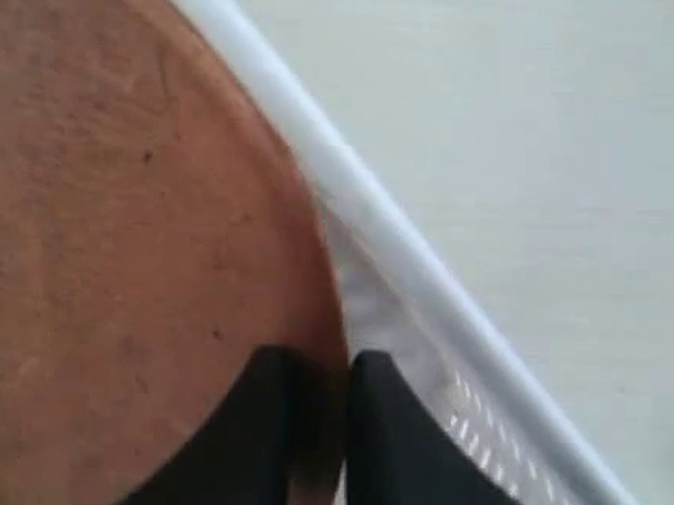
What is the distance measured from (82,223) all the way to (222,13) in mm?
61

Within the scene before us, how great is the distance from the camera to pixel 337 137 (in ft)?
0.550

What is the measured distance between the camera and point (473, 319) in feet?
0.567

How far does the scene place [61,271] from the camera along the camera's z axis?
131 mm

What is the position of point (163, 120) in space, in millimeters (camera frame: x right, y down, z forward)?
(-27, -20, 116)

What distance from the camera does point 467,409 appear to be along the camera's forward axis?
174 millimetres

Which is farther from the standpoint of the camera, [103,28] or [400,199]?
[400,199]

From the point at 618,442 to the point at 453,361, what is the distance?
0.140 ft

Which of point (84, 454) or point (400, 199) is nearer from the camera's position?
point (84, 454)

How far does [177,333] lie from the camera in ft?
0.424

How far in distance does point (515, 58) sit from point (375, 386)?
94 millimetres

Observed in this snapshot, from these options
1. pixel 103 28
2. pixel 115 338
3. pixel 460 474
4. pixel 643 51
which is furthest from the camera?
pixel 643 51

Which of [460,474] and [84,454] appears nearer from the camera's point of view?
[460,474]

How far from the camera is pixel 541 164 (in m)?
0.171

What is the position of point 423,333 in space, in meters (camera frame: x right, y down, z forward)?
(0.019, 0.018, 0.173)

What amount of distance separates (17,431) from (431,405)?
0.085 metres

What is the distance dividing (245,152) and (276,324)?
0.094 ft

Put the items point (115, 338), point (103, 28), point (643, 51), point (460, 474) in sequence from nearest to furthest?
1. point (460, 474)
2. point (103, 28)
3. point (115, 338)
4. point (643, 51)

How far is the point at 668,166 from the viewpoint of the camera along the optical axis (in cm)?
17.1

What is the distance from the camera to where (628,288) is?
6.89 inches

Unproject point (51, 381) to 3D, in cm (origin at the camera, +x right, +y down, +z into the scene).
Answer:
(-5.2, 2.3, 13.8)

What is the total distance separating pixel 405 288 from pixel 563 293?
3.6cm

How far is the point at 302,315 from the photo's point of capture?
0.123m
